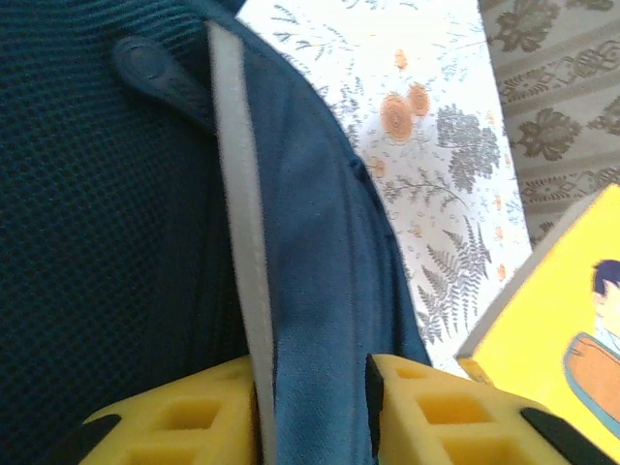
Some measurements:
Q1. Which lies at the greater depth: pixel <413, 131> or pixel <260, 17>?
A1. Pixel <413, 131> is farther.

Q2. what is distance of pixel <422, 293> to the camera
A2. 12.4 inches.

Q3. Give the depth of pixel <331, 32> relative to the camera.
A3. Around 10.5 inches.

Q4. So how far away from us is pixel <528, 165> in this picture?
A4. It's roughly 20.5 inches from the lens.

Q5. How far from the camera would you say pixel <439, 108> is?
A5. 14.0 inches.

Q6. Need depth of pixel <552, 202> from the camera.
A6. It's 20.2 inches away.

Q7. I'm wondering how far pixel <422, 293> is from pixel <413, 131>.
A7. roughly 5.4 inches

